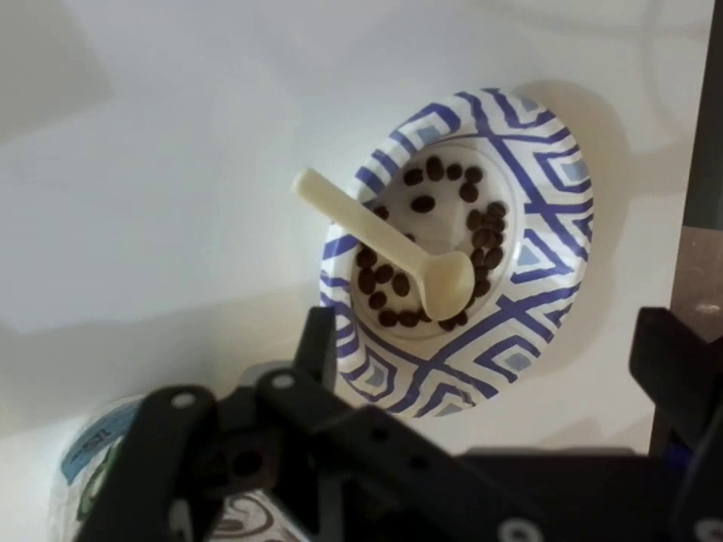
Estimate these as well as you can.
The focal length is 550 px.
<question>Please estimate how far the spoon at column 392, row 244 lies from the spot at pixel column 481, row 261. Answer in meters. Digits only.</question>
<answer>0.09</answer>
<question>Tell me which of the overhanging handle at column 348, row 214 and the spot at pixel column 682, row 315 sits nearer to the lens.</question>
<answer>overhanging handle at column 348, row 214</answer>
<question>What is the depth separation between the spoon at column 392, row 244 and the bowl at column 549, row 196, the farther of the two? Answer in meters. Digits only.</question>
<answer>0.05</answer>
